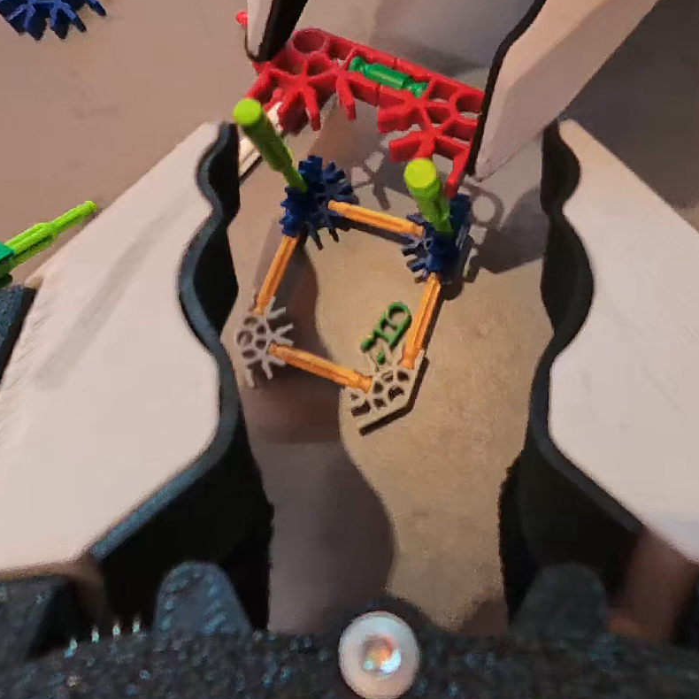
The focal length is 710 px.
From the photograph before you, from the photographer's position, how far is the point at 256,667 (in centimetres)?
5.7

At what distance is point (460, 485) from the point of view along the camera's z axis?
0.166m

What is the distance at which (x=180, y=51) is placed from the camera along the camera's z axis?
195 millimetres

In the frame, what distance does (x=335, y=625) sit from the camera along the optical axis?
165 mm

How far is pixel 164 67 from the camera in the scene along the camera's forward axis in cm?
19.5

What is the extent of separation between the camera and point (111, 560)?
6.9 centimetres

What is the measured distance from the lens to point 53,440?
3.03 inches

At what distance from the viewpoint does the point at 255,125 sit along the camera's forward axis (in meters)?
0.135

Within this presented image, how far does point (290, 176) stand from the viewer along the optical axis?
160 mm
